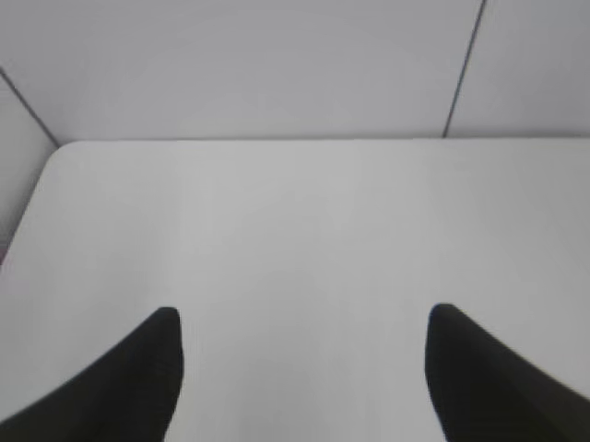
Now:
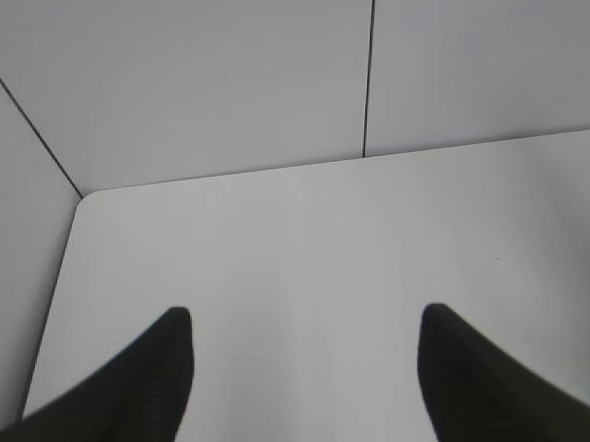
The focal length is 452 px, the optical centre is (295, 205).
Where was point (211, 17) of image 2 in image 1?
out of view
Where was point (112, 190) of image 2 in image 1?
[97, 141]
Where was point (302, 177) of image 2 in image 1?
[352, 156]
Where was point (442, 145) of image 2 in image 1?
[561, 132]
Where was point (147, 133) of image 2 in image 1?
[142, 70]
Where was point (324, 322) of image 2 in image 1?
[357, 386]
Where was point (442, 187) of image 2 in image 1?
[560, 198]
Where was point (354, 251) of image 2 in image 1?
[415, 280]
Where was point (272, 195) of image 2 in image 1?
[306, 177]
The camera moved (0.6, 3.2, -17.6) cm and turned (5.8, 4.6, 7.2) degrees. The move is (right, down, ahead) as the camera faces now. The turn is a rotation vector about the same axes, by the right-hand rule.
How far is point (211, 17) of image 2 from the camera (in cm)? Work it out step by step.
Same point in image 1: out of view, so can't triangulate
Depth ≈ 47.6 cm
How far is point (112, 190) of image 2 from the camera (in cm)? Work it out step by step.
Same point in image 1: (97, 141)
Lens distortion: small
With the camera's turn undone = (97, 141) rotated by (-5.8, -4.6, -7.2) degrees = (50, 214)
Parallax in x = 50 - 112 = -62 px
Pixels from centre = 50 - 295 = -245 px
Depth = (focal length · move right - pixels from centre · move ahead) / parallax = (452 · 0.6 - (-245) · (-17.6)) / (-62) = (271.2 - 4312) / (-62) = -4040.8 / (-62) = 65.2 cm
